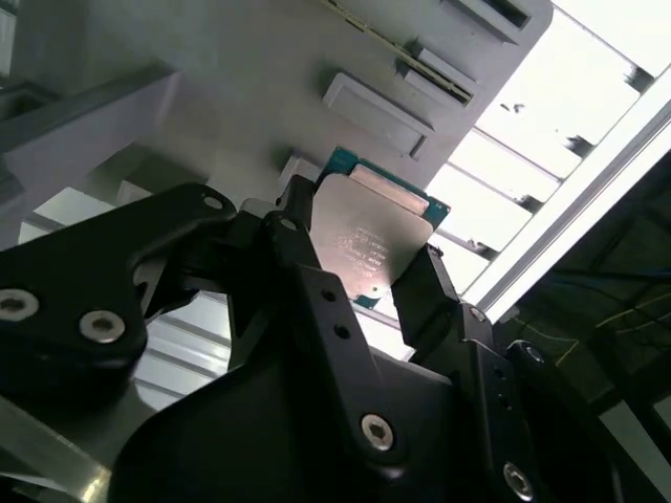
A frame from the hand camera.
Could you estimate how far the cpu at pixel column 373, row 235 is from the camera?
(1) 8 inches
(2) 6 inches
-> (2) 6 inches
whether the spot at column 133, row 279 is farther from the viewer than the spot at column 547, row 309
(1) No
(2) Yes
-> (1) No
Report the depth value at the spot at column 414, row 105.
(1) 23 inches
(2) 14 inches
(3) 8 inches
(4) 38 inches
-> (3) 8 inches
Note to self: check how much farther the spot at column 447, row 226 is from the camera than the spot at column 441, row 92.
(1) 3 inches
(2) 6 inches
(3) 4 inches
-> (1) 3 inches
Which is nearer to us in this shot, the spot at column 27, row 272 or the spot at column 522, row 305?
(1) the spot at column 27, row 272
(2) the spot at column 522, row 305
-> (1) the spot at column 27, row 272
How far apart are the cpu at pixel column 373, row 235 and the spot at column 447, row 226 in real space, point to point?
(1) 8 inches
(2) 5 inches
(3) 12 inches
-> (2) 5 inches
